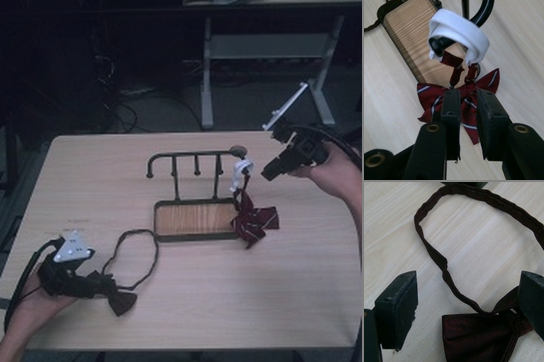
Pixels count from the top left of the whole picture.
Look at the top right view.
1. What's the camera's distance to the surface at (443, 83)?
about 11.2 inches
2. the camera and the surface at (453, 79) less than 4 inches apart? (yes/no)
no
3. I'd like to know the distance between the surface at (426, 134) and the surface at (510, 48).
about 10.8 inches
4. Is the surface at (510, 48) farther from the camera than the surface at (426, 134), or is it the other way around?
the surface at (510, 48)
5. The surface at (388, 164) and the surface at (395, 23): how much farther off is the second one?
about 9.8 inches
